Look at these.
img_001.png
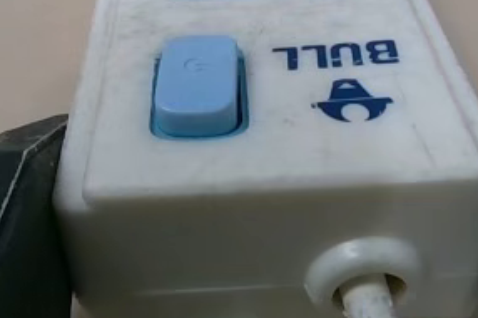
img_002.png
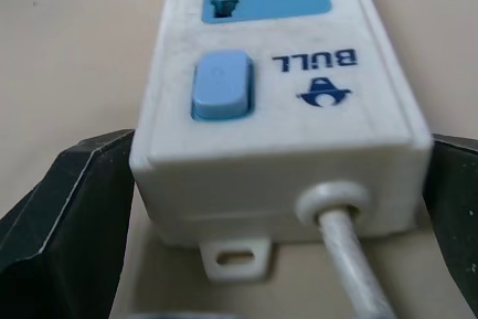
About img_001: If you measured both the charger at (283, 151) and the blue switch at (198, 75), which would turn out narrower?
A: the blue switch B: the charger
A: the blue switch

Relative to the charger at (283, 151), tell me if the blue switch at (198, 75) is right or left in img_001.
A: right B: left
B: left

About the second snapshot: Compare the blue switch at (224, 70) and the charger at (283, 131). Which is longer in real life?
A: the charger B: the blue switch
A: the charger

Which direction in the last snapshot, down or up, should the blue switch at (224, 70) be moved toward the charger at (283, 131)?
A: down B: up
A: down

